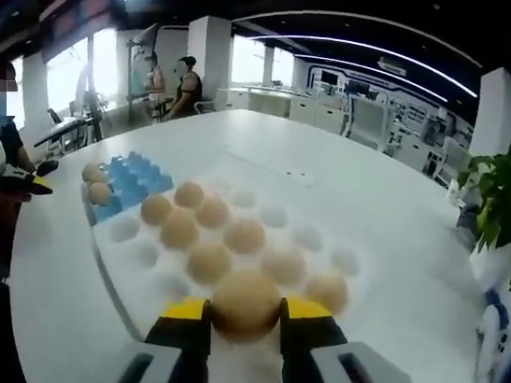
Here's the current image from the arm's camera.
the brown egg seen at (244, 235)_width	4.3 cm
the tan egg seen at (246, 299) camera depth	10.2 cm
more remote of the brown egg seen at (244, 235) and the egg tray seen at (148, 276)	the brown egg
